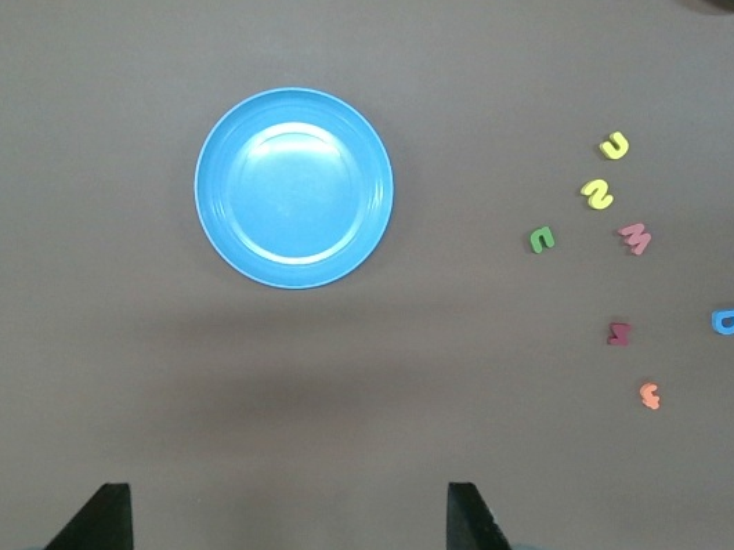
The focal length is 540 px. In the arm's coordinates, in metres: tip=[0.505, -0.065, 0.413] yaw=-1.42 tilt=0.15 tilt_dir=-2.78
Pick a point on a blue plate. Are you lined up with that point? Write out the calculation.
Blue plate: pixel (295, 185)
Spot straight below the gripper: (302, 261)
Offset right in the image ≈ -0.006 m
Offset up in the image ≈ 0.078 m
Image right, in the arm's axes = (cos(yaw), sin(yaw)) = (cos(-1.42), sin(-1.42)) = (0.150, -0.989)
Image up, in the arm's axes = (-sin(yaw), cos(yaw)) = (0.989, 0.150)
Move = offset right × image right + offset up × image up = -0.006 × (0.150, -0.989) + 0.078 × (0.989, 0.150) = (0.076, 0.018) m
New position = tip + move = (0.505, -0.065) + (0.076, 0.018) = (0.581, -0.047) m
Distance to move = √(0.076² + 0.018²) = 0.078 m
Lined up (within 0.02 m)? 0.078 ≥ 0.02, so no
